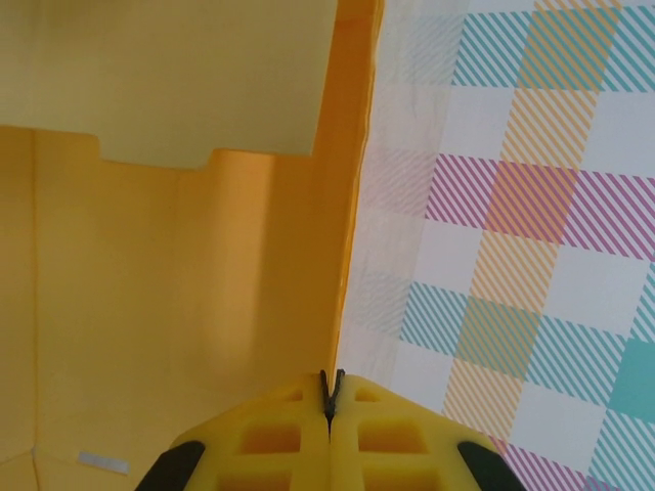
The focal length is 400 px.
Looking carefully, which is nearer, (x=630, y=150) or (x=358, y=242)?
(x=358, y=242)

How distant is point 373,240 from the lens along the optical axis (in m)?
0.395

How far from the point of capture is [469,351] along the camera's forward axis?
0.530m

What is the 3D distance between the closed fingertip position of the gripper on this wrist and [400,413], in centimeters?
2.6

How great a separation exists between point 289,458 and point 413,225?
18.40 inches

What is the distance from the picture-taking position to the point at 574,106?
1.495 feet

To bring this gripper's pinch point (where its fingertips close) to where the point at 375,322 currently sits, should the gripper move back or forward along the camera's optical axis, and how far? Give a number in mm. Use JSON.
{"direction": "forward", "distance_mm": 364}

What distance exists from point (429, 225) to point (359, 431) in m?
0.497

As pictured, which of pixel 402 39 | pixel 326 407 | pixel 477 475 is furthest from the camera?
pixel 402 39

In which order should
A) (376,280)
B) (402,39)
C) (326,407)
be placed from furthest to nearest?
(376,280) → (402,39) → (326,407)

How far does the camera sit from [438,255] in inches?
21.23

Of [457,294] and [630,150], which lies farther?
[457,294]

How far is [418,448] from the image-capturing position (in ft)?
0.223

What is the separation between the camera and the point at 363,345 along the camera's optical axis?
0.442m

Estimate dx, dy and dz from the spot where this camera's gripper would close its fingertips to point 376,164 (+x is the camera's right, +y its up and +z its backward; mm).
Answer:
(46, 109, -268)

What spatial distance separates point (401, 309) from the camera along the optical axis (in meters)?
0.542

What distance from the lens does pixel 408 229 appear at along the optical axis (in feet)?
1.605

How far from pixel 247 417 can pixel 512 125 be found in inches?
20.25

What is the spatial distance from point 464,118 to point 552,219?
165 mm

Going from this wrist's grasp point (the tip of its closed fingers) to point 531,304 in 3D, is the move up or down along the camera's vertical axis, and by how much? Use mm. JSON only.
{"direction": "down", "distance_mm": 36}

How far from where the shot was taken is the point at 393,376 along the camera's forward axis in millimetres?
581

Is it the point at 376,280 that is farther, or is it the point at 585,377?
the point at 585,377

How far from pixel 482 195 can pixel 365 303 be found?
21.9 centimetres

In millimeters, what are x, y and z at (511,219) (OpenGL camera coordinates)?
(233, 34, -495)

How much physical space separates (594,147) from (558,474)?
39.5 centimetres

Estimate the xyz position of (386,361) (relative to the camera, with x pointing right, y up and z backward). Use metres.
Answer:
(0.085, -0.153, -0.536)

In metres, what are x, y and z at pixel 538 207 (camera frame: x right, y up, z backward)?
(0.260, 0.048, -0.480)
